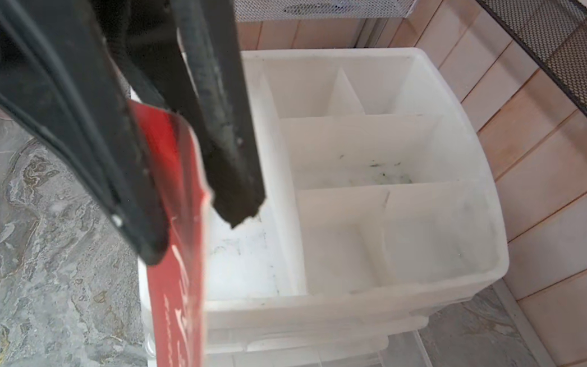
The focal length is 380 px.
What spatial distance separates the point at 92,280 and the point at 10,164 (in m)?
0.218

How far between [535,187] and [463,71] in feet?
0.611

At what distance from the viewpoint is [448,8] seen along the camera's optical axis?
670 millimetres

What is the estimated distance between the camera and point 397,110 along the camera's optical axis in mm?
353

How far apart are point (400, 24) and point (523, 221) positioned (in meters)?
0.369

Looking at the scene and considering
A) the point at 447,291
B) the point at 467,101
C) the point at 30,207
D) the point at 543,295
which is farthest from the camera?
the point at 467,101

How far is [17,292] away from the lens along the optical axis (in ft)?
1.222

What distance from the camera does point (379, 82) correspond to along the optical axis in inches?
13.14

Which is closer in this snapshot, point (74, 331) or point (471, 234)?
point (471, 234)

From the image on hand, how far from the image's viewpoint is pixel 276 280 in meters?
0.252

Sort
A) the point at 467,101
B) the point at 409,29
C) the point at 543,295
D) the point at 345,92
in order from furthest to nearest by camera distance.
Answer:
the point at 409,29 → the point at 467,101 → the point at 543,295 → the point at 345,92

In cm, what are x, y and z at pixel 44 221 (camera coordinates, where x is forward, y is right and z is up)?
(43.0, -32.5, -4.6)

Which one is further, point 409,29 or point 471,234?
point 409,29

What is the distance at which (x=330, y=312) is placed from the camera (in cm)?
25.1

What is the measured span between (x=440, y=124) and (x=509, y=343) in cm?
31.9

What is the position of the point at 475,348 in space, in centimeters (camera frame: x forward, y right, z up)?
(50.2, 20.0, -18.1)

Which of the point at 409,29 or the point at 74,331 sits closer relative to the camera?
the point at 74,331

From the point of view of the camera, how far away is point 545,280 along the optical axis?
57.2 centimetres

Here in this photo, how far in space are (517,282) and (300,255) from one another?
457 mm

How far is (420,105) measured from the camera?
34.0 centimetres

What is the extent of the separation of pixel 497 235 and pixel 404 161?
8.5 cm

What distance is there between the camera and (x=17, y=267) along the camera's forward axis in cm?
38.7

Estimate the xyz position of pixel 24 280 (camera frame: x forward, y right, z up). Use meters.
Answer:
(0.381, -0.318, -0.108)
